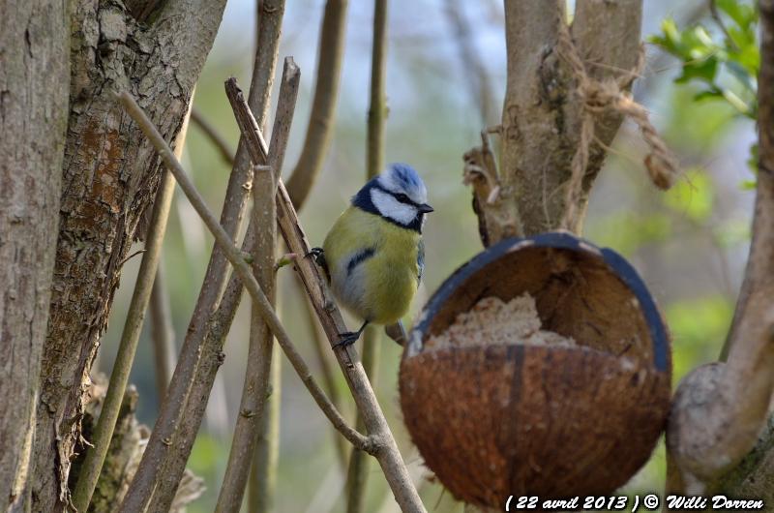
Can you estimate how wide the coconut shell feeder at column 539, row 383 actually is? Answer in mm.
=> 120 mm
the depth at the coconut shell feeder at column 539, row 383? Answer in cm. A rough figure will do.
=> That's 56 cm.
